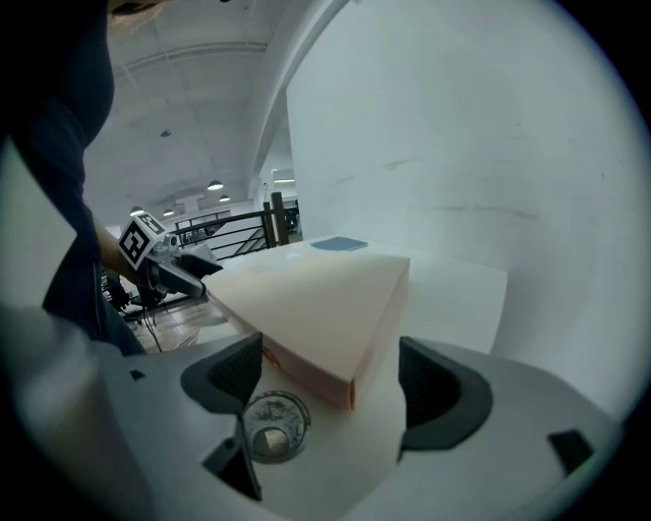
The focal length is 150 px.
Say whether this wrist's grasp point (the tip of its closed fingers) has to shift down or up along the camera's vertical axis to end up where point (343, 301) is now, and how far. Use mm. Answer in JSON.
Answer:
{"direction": "up", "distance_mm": 21}

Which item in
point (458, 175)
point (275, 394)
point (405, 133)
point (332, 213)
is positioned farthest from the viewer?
point (332, 213)

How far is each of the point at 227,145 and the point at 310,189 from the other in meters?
4.755

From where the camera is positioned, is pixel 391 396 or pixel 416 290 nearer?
pixel 391 396

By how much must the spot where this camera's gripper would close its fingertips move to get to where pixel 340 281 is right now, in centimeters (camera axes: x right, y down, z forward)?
(1.8, -3.4, 3.6)

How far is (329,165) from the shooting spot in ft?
2.516

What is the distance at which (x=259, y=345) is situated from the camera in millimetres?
78

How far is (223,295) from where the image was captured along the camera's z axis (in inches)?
5.61

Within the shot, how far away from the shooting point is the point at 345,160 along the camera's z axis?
649mm

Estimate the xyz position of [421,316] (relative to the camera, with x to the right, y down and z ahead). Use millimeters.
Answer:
(140, 83, 203)

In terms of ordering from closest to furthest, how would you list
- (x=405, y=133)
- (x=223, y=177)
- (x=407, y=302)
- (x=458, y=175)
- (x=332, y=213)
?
(x=407, y=302) < (x=458, y=175) < (x=405, y=133) < (x=332, y=213) < (x=223, y=177)

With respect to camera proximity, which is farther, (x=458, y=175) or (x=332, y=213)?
(x=332, y=213)

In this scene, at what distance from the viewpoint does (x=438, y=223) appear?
38.5 centimetres

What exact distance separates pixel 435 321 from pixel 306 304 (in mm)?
192

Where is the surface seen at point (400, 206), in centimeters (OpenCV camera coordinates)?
(24.9, -19.1, 48.5)

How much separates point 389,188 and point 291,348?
0.576 meters

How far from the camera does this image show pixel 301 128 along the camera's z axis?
35.66 inches

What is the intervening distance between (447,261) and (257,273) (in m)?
0.452

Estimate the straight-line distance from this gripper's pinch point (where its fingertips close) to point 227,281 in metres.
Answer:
0.136

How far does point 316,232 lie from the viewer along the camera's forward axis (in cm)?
111.1

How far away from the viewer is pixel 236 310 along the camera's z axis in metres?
0.121

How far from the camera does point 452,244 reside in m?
0.365

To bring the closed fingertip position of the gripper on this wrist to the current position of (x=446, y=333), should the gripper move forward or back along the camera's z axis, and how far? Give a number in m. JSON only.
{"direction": "forward", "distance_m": 0.055}

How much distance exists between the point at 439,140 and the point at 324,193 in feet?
2.208

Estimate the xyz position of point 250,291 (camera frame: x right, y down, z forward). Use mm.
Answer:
(-78, 30, 144)

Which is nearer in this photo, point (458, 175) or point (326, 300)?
point (326, 300)

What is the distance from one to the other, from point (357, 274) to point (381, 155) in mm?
545
